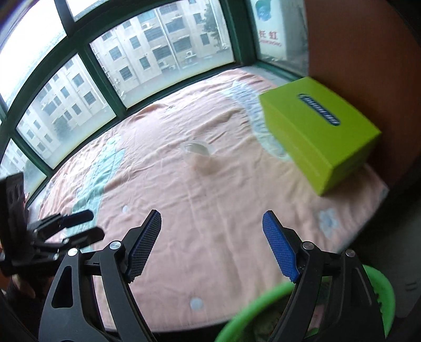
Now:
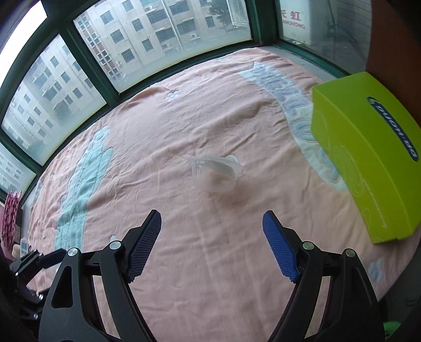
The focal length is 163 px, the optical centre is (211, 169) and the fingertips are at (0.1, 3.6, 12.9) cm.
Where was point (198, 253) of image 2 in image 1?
[186, 204]
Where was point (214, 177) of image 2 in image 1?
[198, 158]
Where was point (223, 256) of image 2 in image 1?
[202, 204]
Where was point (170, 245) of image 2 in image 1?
[168, 202]
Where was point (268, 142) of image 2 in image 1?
[235, 136]
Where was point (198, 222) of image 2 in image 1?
[187, 185]
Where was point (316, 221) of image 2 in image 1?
[266, 179]
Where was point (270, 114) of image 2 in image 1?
[238, 118]
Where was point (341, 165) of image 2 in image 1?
[284, 144]
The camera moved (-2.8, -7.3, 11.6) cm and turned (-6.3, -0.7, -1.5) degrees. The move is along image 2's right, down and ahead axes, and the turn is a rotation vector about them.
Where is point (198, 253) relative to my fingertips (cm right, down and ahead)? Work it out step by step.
Same point in image 1: (186, 204)
Lens distortion: too large to triangulate
Estimated depth ≈ 18.1 cm
Right of the camera ≈ -1.6 cm
Down from the camera ≈ 10.3 cm
Offset = (right, down, depth) − fingertips = (-1.6, 10.3, 18.1) − (0.1, 3.6, 12.9) = (-1.7, 6.7, 5.2) cm
If I closed now, would that point be between the fingertips? no
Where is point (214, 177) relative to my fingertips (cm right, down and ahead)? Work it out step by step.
Same point in image 1: (198, 158)
Lens distortion: small
Without the rotation = (198, 158) rotated by (6.3, 0.7, 1.5) degrees = (200, 139)
Disparity in y = 139 − 177 = -38 px
Pixels from centre = 139 − 169 = -30 px
Depth = (focal length × move down − pixels from centre × move ahead) / disparity = (163 × (-7.3) − (-30) × 11.6) / (-38) = (-1189.9 − (-348)) / (-38) = -841.9 / (-38) = 22.2 cm
Right of the camera = (x − centre x) × depth / focal length = (214 − 211) × 22.2 / 163 = 0.4 cm
Down from the camera = (y − centre y) × depth / focal length = (177 − 169) × 22.2 / 163 = 1.1 cm
Offset = (right, down, depth) − fingertips = (0.4, 1.1, 22.2) − (0.1, 3.6, 12.9) = (0.3, -2.5, 9.3) cm
If I closed now, would that point be between the fingertips? no
